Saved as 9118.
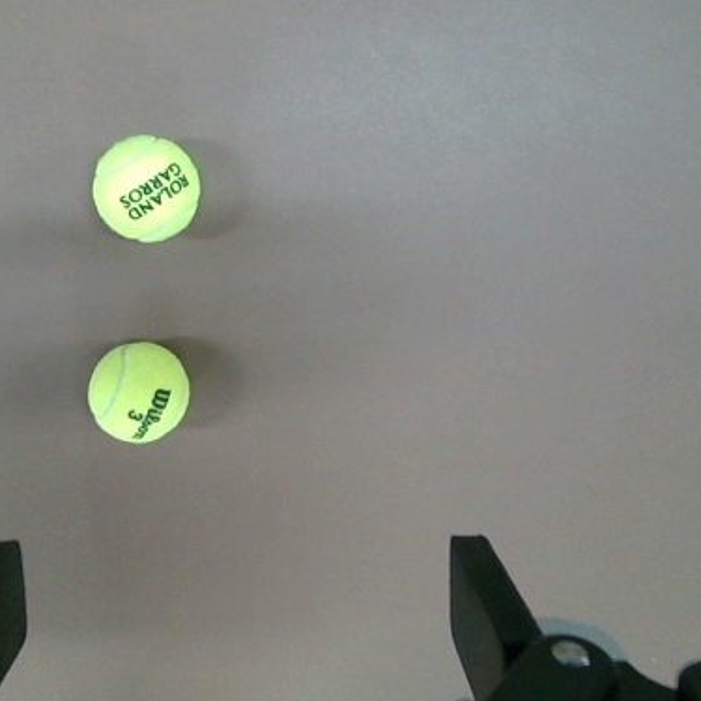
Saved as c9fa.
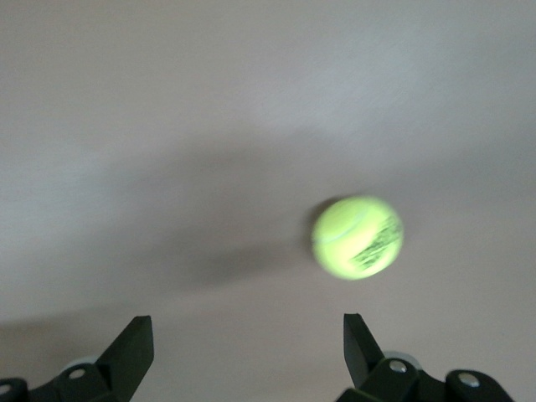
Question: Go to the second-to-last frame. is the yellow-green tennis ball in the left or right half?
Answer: left

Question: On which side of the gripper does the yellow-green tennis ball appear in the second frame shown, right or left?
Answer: right

